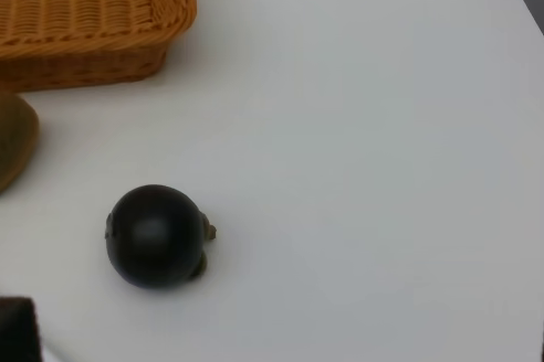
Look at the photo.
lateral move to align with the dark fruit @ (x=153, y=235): left: 7.2 centimetres
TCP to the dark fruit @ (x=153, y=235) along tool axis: 24.0 centimetres
